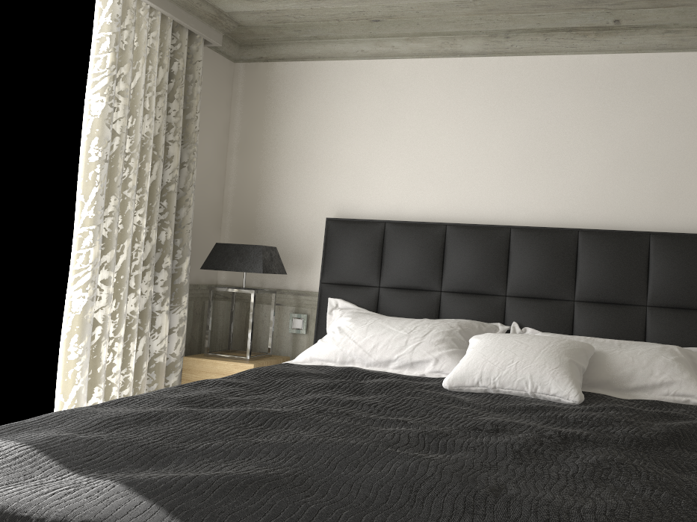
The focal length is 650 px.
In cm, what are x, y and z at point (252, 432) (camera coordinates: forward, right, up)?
(206, -28, -52)

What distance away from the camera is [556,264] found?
11.9 feet

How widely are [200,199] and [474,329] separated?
202cm

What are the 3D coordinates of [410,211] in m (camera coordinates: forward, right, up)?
(4.15, 0.40, 0.31)

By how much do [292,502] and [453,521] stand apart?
353 millimetres

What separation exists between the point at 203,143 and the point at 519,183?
81.7 inches

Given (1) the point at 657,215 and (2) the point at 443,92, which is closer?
(1) the point at 657,215

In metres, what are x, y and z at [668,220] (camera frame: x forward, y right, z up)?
(3.53, 1.83, 0.23)

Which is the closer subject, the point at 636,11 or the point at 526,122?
the point at 636,11

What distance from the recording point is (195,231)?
4.43 metres

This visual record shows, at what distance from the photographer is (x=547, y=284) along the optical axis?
3.65 metres

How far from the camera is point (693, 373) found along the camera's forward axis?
2927 millimetres

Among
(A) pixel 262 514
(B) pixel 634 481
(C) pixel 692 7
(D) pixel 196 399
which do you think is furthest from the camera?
(C) pixel 692 7

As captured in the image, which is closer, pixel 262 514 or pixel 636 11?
pixel 262 514

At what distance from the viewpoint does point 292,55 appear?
446cm

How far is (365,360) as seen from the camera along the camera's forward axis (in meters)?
3.48

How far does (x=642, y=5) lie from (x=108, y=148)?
9.37ft

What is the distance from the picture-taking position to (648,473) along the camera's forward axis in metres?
1.69

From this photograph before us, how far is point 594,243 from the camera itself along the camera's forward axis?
3.58 m

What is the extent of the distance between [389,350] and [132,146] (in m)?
1.75

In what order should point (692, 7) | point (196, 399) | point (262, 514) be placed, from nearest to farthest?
point (262, 514) < point (196, 399) < point (692, 7)

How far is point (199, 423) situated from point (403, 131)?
8.47ft

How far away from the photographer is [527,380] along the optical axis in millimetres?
2793
